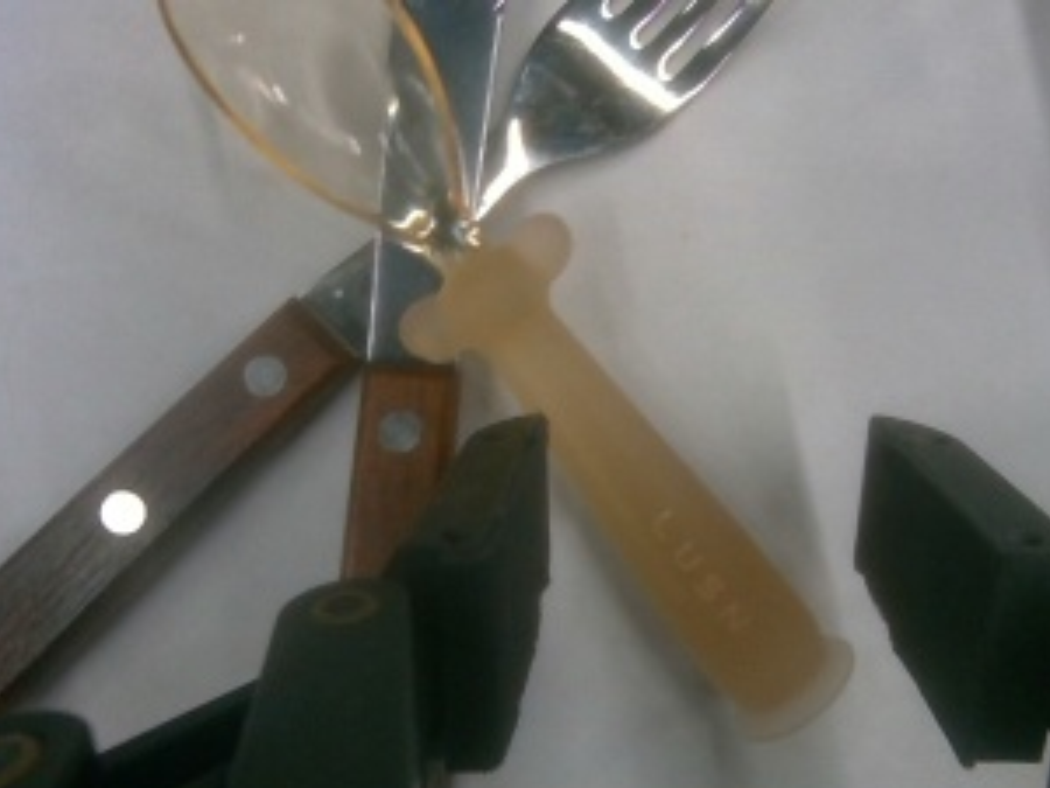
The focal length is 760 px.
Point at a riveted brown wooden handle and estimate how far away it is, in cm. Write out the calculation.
Pixel: (253, 397)
Edges: (71, 498), (132, 566)
Size in pixels = √((132 − 71)² + (566 − 498)²) = 91 px
Physical size ≈ 1.3 cm
Distance from the camera = focal length × physical size ÷ size in pixels = 760 × 1.3 ÷ 91 = 10.9 cm
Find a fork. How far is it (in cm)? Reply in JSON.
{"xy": [617, 68], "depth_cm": 12.0}
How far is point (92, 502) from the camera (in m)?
0.104
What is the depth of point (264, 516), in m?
0.115
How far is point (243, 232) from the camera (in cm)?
11.6
